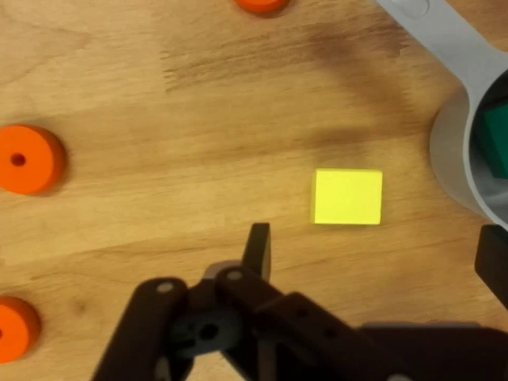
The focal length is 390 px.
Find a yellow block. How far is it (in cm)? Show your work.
Pixel: (347, 188)
Edges: (313, 195), (381, 197)
Span in the image = sqrt((381 - 313)^2 + (197 - 195)^2) = 68 px
Physical span ≈ 3.5 cm
Depth = focal length * physical span / span in the image = 390 * 3.5 / 68 = 20.1 cm
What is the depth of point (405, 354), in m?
0.08
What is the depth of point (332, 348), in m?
0.08
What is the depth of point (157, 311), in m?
0.10
